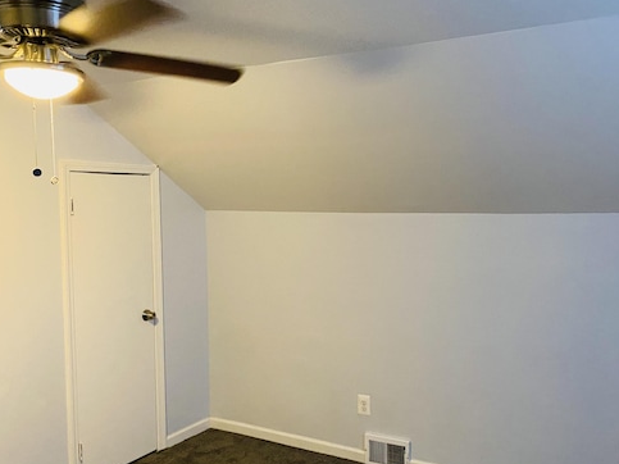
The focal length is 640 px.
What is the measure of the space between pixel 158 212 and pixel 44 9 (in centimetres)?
211

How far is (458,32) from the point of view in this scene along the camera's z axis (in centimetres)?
231

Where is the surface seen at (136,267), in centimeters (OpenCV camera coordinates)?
(-104, 21, 392)

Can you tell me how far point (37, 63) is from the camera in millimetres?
1892

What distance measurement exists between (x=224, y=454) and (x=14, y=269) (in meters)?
1.72

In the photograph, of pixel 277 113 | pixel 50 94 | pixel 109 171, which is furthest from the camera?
pixel 109 171

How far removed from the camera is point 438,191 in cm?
334

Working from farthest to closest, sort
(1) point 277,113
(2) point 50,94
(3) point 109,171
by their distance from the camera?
1. (3) point 109,171
2. (1) point 277,113
3. (2) point 50,94

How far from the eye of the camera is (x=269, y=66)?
288 cm

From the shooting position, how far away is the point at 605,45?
7.28ft

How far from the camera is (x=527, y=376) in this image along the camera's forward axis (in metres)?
3.35

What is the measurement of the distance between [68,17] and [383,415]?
2730mm

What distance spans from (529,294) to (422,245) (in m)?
0.65

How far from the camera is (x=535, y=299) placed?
10.8 feet

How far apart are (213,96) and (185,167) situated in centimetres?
83

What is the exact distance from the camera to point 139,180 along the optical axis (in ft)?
12.9

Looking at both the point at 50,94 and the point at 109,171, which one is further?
the point at 109,171

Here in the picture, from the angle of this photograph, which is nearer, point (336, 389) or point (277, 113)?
point (277, 113)

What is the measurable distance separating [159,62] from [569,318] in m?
2.35

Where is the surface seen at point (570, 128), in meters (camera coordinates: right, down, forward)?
(1.09, -0.43, 2.65)

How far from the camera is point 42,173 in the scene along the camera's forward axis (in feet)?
11.0

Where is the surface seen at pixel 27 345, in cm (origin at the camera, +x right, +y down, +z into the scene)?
(-142, 57, 328)

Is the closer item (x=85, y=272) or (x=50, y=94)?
(x=50, y=94)
